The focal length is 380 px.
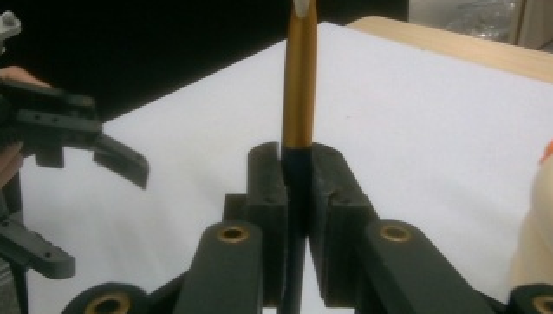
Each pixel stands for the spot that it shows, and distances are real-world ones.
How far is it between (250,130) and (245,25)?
629 mm

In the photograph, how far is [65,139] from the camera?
22.4 cm

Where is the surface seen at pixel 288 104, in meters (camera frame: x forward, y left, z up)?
(0.094, -0.003, 0.013)

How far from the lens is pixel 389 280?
62mm

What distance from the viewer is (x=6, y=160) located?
0.220 metres

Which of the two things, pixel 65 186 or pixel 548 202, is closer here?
pixel 548 202

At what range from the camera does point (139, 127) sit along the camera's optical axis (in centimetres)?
46.2

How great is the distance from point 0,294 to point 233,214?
145.3 centimetres

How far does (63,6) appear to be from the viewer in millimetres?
704

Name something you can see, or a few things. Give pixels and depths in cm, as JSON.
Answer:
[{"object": "paintbrush", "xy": [300, 70], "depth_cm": 8.8}]

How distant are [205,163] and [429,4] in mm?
2202

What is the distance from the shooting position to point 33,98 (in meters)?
0.224

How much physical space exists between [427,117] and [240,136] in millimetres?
190

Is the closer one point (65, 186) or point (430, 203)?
point (430, 203)

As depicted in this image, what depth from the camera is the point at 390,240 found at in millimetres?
71

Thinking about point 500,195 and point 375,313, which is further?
point 500,195

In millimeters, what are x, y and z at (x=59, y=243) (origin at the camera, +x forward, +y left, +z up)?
(331, 196, -78)

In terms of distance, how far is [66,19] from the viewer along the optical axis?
0.715 metres
